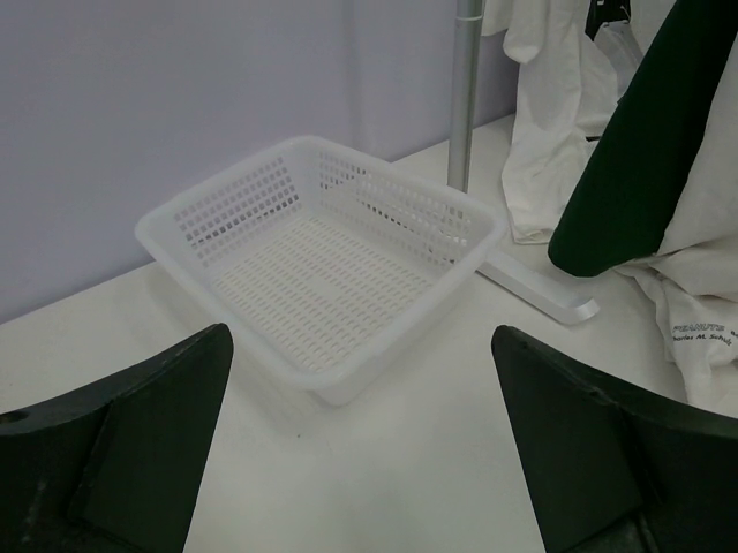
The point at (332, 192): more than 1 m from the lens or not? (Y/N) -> N
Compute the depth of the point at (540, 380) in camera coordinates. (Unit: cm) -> 11.1
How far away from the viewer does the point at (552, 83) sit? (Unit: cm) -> 64.5
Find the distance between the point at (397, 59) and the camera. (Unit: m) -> 0.638
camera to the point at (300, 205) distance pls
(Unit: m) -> 0.639
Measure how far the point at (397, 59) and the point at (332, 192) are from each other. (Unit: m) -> 0.218
